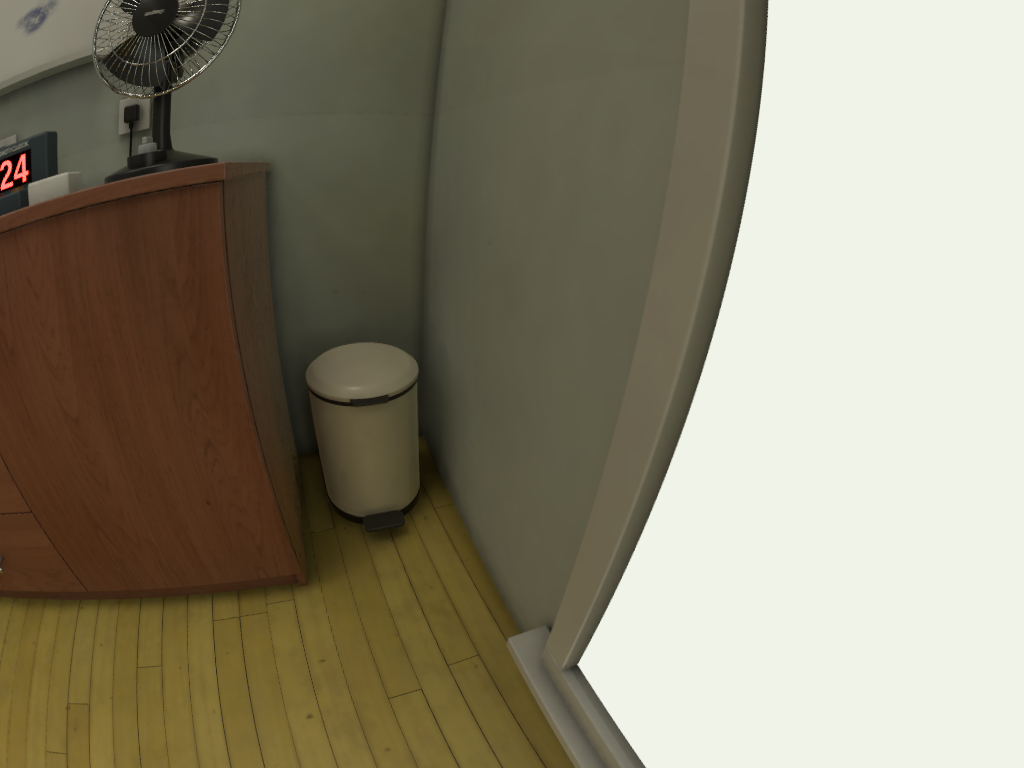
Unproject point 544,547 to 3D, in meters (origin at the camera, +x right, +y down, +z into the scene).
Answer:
(0.049, 0.245, 0.612)

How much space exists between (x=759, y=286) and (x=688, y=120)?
12.0 centimetres

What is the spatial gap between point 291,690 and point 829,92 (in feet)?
3.292

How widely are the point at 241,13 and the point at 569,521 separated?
118.5cm

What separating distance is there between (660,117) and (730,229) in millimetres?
141

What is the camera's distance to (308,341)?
1010mm

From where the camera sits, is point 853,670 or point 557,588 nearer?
point 853,670

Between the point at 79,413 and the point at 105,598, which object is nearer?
the point at 79,413

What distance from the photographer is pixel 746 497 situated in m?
0.266

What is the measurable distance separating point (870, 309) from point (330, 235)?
3.325ft

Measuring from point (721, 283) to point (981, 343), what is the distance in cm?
17.4

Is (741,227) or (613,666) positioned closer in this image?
(741,227)

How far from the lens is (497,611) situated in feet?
2.606

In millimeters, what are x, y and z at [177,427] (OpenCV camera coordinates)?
(-492, 64, 498)

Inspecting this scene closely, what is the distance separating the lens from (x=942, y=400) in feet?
0.451

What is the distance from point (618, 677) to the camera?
16.81 inches

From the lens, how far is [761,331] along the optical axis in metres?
0.244

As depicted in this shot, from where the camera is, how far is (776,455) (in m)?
0.241

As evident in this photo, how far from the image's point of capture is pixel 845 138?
16.0cm

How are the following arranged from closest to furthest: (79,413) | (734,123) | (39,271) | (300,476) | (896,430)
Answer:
(896,430)
(734,123)
(39,271)
(79,413)
(300,476)

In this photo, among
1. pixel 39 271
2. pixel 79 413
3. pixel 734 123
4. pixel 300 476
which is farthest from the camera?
pixel 300 476

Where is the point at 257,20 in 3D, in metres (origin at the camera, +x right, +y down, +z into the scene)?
(-0.553, -0.790, 0.579)

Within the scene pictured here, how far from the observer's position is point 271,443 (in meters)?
0.697
